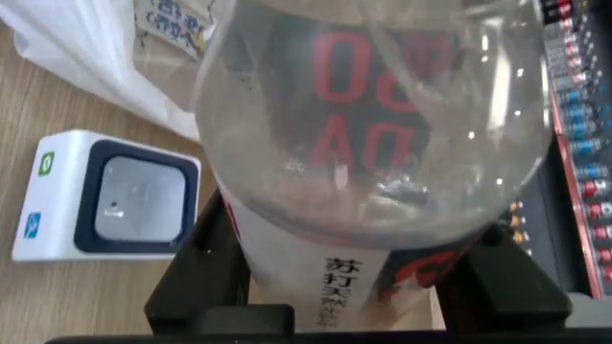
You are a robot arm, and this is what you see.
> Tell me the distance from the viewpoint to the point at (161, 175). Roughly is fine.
27 cm
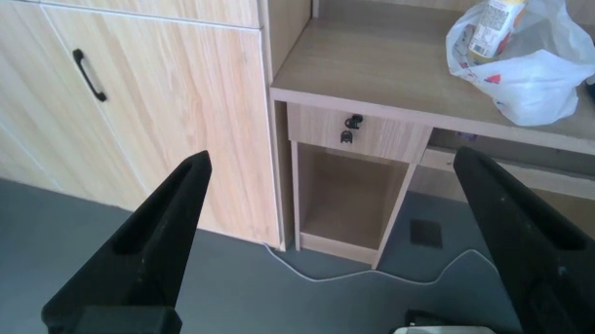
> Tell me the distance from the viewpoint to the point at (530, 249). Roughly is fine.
9 cm
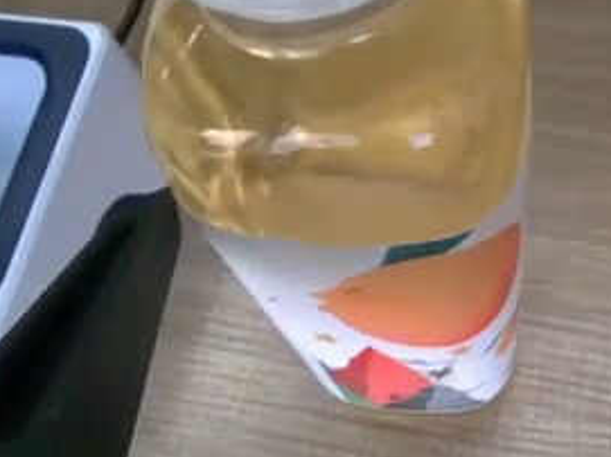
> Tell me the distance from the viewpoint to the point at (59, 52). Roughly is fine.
23 cm
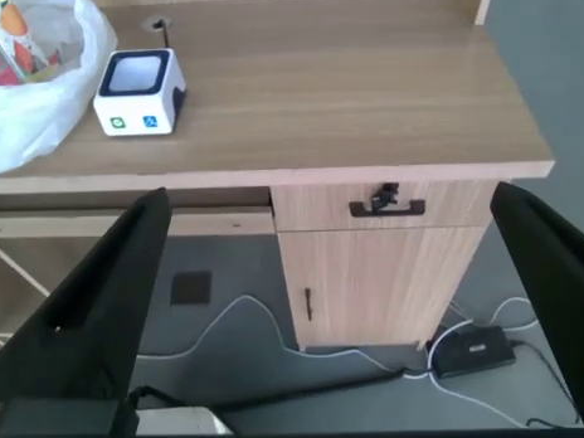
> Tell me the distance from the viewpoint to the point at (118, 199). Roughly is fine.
58 cm
